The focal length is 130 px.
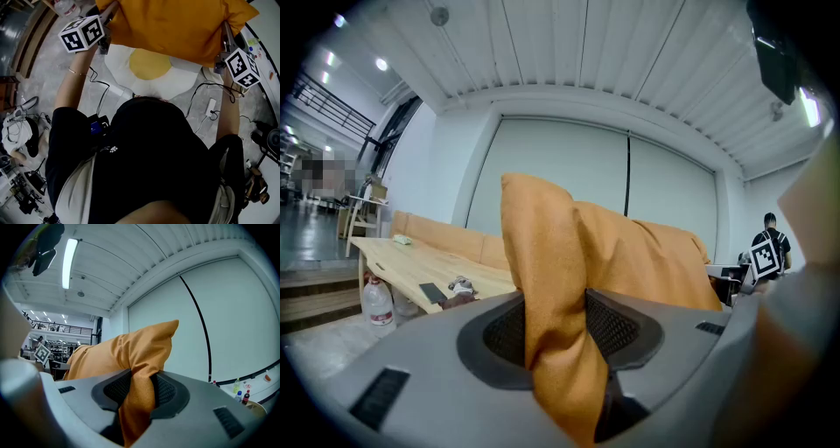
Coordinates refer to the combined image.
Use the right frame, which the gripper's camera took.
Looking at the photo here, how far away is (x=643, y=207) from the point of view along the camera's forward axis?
1331mm

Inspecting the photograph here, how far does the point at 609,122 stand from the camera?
138.1cm

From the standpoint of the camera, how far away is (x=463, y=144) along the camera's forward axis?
49.16 inches

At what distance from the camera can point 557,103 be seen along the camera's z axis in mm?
1285

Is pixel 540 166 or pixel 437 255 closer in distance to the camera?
pixel 437 255

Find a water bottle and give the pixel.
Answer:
[377,301]

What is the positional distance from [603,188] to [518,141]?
1.186 meters

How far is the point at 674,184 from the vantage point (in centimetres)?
135.0

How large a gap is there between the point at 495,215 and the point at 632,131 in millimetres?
2033

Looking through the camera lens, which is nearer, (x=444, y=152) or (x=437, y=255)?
(x=437, y=255)

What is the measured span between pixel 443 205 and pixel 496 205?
600 mm

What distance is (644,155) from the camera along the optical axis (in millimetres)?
1398

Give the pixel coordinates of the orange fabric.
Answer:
(554, 324)

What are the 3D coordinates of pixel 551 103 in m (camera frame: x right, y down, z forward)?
(-0.078, -1.488, 1.296)

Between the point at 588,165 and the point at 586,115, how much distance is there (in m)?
0.712

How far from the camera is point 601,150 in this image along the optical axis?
1.414 metres

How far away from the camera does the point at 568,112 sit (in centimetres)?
136.2

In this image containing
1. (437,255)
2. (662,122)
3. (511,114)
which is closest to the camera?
(437,255)

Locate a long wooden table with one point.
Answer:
[421,270]

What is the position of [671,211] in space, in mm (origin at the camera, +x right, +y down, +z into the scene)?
(1383, -155, 1317)
